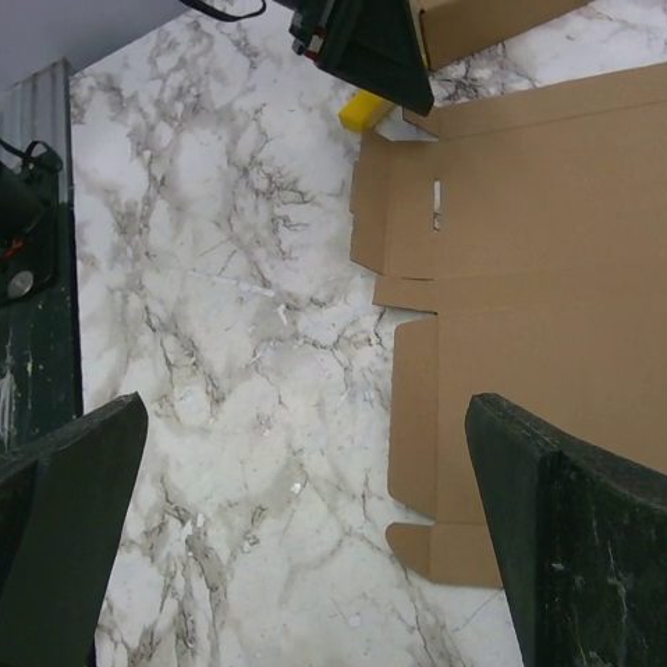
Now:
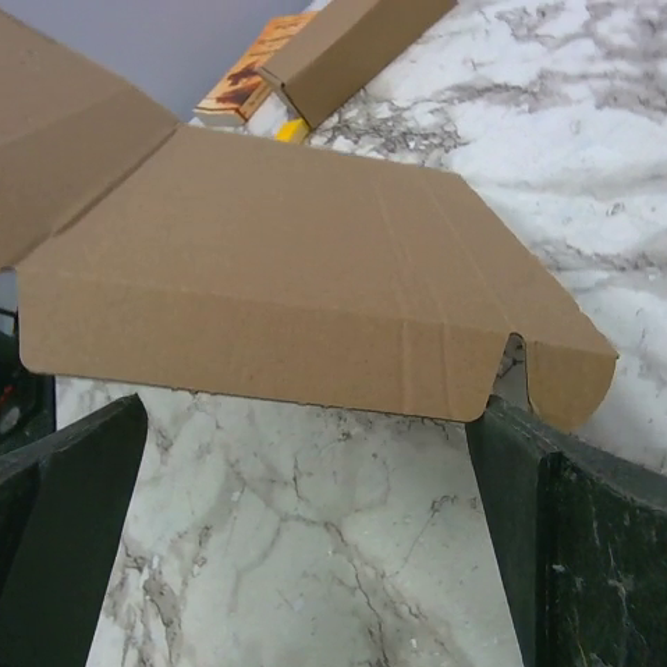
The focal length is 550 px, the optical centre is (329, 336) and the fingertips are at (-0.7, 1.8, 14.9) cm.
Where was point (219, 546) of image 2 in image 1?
[274, 532]
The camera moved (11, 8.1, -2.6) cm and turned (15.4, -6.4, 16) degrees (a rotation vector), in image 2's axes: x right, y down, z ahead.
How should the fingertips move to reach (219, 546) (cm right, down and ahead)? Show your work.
In image 1: (274, 532)
Lens distortion: small
With the camera's turn undone = (274, 532) rotated by (-15.4, 6.4, -16) degrees = (419, 720)
Shift in x = 419 - 219 = 200 px
Pixels from centre = 419 - 329 = 90 px
Depth = (focal length × move right - pixels from centre × move ahead) / shift = (550 × 11 - 90 × (-2.6)) / 200 = (6050 - (-234)) / 200 = 6284 / 200 = 31.4 cm
Right of the camera = (x - centre x) × depth / focal length = (219 - 329) × 31.4 / 550 = -6.3 cm
Down from the camera = (y - centre y) × depth / focal length = (546 - 336) × 31.4 / 550 = 12.0 cm
Offset = (right, down, depth) - fingertips = (-6.3, 12.0, 31.4) - (-0.7, 1.8, 14.9) = (-5.6, 10.2, 16.5) cm
Is that point where the fingertips would close? no
